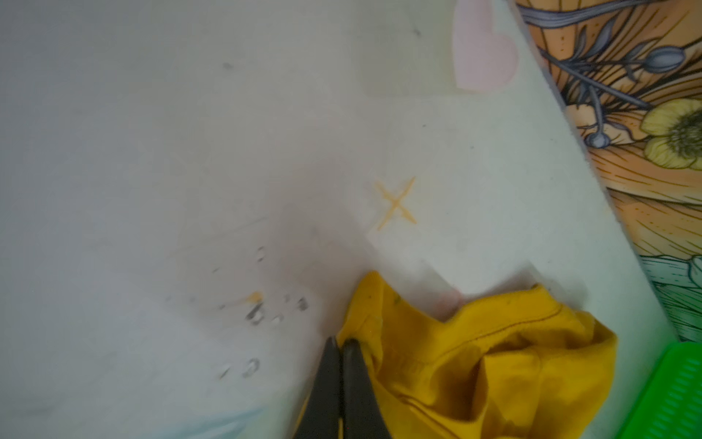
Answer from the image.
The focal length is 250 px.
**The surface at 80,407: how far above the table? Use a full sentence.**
Measured up from the table, the surface at 80,407 is at 0.0 inches.

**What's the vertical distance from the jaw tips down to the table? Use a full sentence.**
The fingertips are 0.8 inches off the table.

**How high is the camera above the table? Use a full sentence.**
The camera is 4.1 inches above the table.

